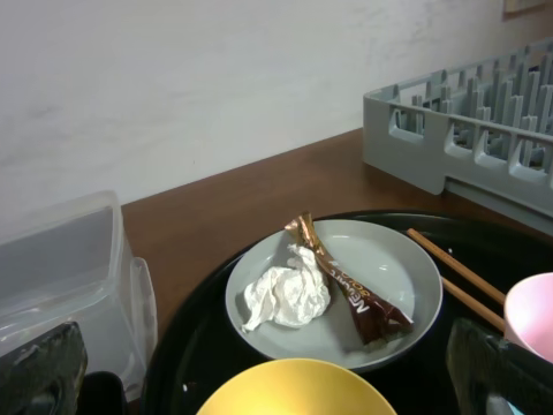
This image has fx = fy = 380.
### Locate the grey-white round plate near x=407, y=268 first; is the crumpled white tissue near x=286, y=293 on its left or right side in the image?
left

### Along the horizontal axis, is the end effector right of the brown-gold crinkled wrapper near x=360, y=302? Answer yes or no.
No

